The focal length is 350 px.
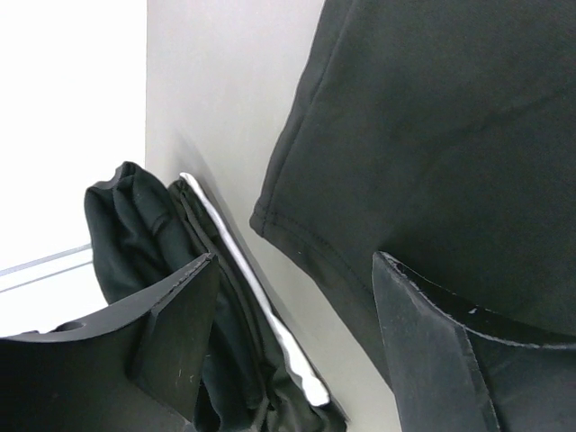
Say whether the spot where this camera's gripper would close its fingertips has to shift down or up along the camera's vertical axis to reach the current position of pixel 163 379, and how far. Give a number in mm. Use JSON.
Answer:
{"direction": "down", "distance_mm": 22}

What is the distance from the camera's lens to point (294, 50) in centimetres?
15.5

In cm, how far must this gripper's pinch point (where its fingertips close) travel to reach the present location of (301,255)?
3.6

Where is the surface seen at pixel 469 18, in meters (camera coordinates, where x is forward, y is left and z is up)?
(0.094, -0.048, 0.054)

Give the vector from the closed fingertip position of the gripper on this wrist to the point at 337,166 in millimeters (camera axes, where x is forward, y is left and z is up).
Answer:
(1, -18, 41)

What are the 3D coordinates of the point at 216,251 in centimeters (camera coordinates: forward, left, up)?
(23.4, 5.1, -2.3)

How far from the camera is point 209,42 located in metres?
0.211

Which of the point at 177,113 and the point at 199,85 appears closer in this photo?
the point at 199,85

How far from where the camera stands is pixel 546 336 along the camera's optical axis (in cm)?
6.3

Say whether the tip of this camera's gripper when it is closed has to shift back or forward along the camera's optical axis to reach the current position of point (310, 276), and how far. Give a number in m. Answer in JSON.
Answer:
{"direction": "forward", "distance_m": 0.039}

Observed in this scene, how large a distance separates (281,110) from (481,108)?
9.9 cm

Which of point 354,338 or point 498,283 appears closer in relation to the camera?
point 498,283

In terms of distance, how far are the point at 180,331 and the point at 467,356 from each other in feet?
0.244

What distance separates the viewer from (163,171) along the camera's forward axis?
0.347 metres

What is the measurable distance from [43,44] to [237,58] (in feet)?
0.546

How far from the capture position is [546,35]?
0.271 ft

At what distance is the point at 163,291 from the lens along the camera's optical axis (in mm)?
101

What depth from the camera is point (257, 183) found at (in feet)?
0.697

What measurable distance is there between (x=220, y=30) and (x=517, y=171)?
0.172m

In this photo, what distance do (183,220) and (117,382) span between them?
176 mm

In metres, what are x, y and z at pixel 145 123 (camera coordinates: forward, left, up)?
(0.352, 0.148, 0.093)

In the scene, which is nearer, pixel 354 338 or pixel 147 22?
pixel 354 338

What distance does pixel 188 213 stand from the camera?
23.8cm

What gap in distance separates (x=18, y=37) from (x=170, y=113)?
0.109 metres

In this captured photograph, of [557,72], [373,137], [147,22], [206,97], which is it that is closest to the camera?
[557,72]

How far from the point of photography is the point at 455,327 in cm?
7.3

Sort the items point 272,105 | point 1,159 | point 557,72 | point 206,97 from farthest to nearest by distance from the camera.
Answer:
point 1,159 → point 206,97 → point 272,105 → point 557,72
